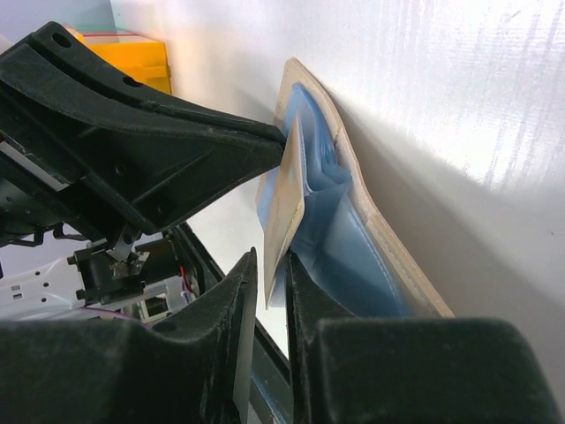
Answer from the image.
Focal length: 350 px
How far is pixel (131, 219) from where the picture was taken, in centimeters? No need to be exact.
18 centimeters
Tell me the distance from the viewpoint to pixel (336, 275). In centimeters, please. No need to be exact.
13 centimeters
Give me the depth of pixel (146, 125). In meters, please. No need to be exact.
0.15 meters
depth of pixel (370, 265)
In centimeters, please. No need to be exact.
12 centimeters
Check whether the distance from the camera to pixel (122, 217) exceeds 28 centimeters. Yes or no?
no
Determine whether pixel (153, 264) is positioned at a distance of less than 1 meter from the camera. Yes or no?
yes
